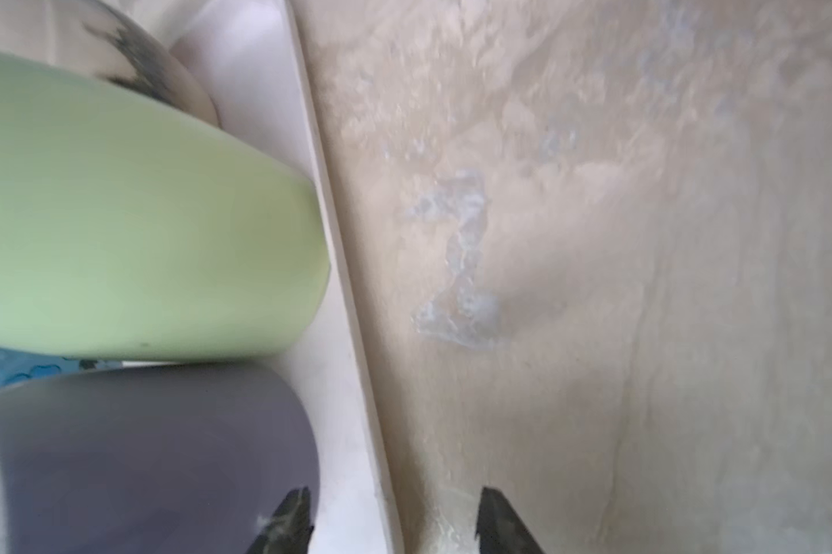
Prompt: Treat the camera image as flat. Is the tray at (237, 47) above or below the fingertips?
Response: above

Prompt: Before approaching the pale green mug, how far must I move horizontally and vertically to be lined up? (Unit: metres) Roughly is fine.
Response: 0.07 to the left, then 0.06 up

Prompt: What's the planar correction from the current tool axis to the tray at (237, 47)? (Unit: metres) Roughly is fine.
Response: 0.08 to the left, then 0.11 up

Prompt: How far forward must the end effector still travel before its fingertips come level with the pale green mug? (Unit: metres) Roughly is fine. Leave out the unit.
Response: 0.02

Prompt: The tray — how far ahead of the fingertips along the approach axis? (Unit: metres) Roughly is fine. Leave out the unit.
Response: 0.17

